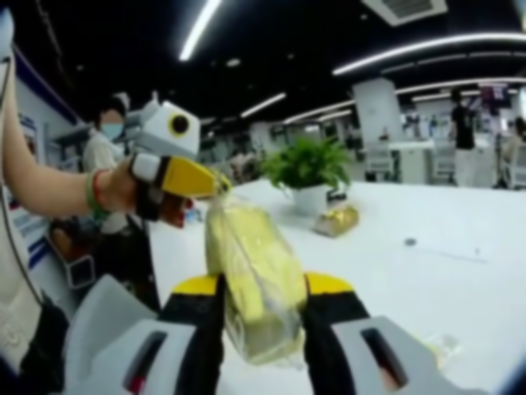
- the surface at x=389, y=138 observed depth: 4.16 m
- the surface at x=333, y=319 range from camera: 0.06 m
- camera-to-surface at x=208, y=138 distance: 5.31 m
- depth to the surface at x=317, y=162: 0.74 m
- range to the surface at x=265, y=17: 1.86 m
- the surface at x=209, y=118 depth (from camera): 5.11 m
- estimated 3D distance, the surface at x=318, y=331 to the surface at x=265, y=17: 3.00 m
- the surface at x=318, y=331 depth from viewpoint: 0.06 m
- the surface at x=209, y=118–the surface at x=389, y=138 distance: 4.77 m
